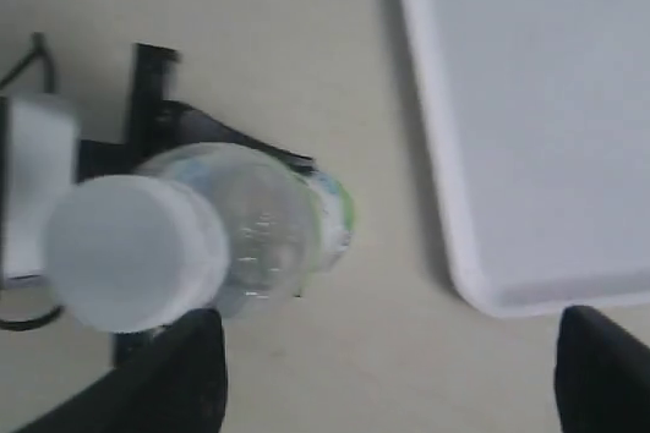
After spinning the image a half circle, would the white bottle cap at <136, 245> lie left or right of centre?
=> Right.
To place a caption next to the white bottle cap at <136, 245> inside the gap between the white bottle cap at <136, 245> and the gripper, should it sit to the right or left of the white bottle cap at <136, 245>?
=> Right.
